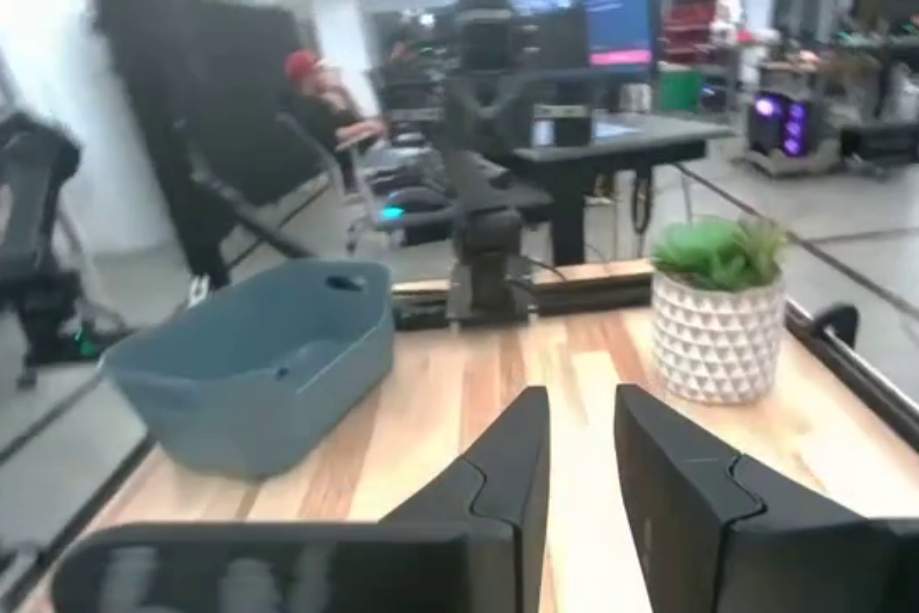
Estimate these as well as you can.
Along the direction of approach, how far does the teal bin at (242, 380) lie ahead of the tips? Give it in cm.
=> 30.8 centimetres.
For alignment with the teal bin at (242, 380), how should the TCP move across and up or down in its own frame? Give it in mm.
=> Left 249 millimetres / down 158 millimetres.
